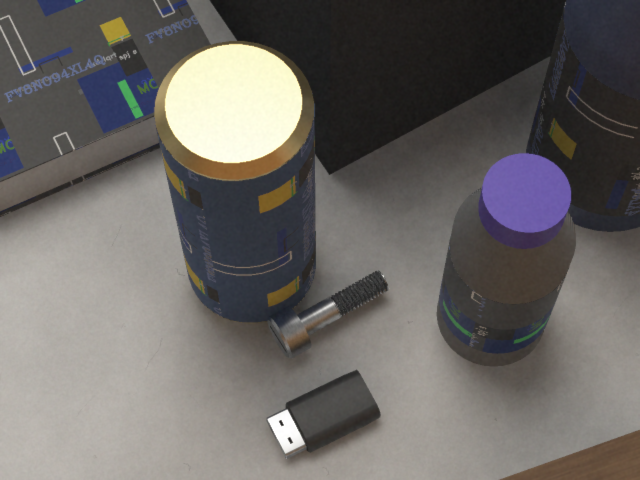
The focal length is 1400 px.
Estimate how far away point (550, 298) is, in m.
0.513
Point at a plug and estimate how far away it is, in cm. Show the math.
Pixel: (324, 415)
Edges: (276, 438), (369, 392)
Span in the image = √((369 - 276)² + (438 - 392)²) = 104 px
Actual span ≈ 4.0 cm
Distance from the camera = focal length × actual span / span in the image = 1400 × 4.0 / 104 = 53.8 cm
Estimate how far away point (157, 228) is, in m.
0.590
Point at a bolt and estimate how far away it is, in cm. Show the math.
Pixel: (322, 314)
Edges: (275, 340), (385, 279)
Span in the image = √((385 - 275)² + (340 - 279)²) = 126 px
Actual span ≈ 5.1 cm
Distance from the camera = focal length × actual span / span in the image = 1400 × 5.1 / 126 = 56.7 cm
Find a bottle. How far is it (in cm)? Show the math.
Pixel: (506, 261)
Edges: (449, 245), (566, 274)
Span in the image = √((566 - 449)² + (274 - 245)²) = 121 px
Actual span ≈ 4.3 cm
Distance from the camera = focal length × actual span / span in the image = 1400 × 4.3 / 121 = 49.8 cm
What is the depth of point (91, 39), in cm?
59.7
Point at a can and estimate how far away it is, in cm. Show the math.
Pixel: (241, 176)
Edges: (168, 182), (314, 181)
Span in the image = √((314 - 168)² + (182 - 181)²) = 146 px
Actual span ≈ 5.1 cm
Distance from the camera = focal length × actual span / span in the image = 1400 × 5.1 / 146 = 48.9 cm
